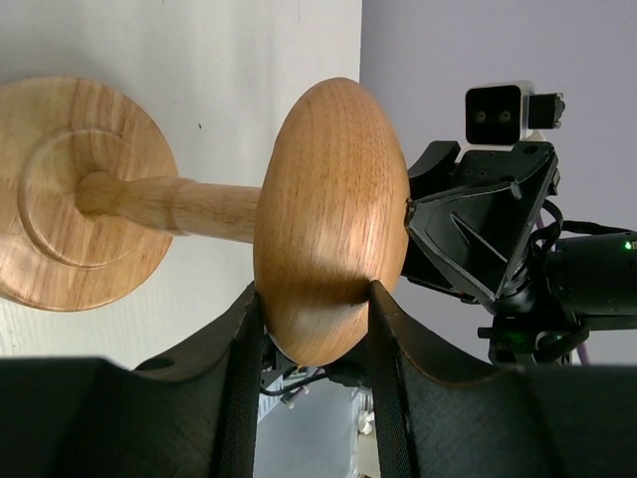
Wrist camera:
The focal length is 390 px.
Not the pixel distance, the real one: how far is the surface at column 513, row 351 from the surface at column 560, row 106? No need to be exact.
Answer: Approximately 18 centimetres
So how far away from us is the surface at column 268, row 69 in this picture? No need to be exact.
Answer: Approximately 44 centimetres
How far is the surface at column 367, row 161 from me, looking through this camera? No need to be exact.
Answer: Approximately 13 centimetres
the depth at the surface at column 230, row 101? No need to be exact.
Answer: Approximately 38 centimetres
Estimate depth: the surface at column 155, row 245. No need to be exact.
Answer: Approximately 30 centimetres
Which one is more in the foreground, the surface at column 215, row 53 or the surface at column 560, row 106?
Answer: The surface at column 560, row 106
